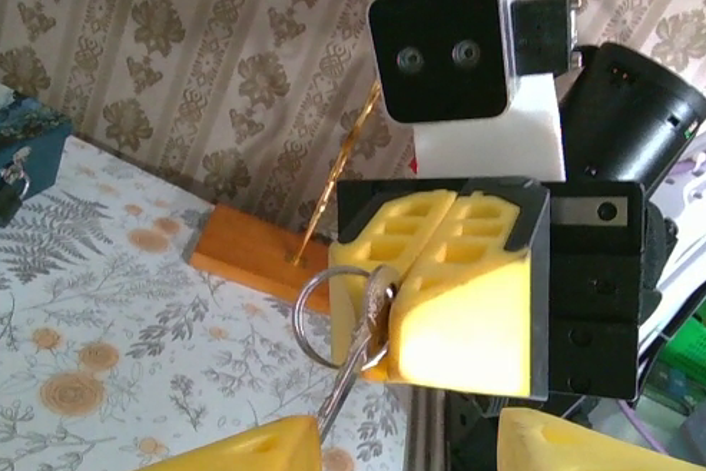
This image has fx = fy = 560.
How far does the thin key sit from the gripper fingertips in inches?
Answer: About 0.9 in.
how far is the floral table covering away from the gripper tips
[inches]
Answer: approx 15.9 in
